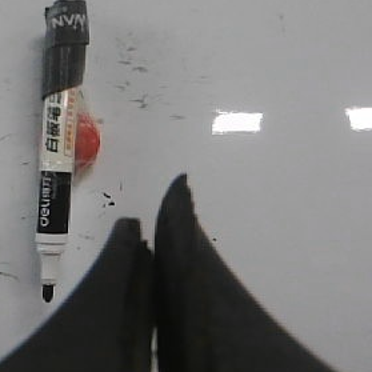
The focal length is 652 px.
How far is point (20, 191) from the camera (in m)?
0.32
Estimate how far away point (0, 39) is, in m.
0.33
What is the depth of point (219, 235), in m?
0.32
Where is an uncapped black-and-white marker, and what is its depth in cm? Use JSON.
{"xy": [58, 171], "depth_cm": 29.8}
